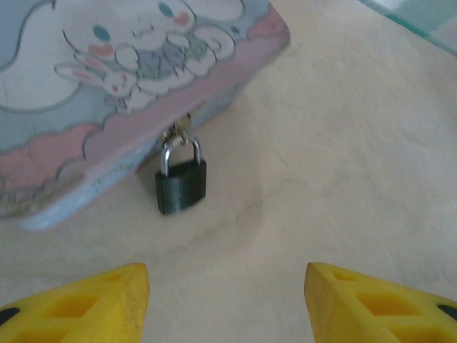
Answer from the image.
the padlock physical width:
3.0 centimeters
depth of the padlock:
16.1 centimeters
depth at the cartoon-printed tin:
10.9 centimeters
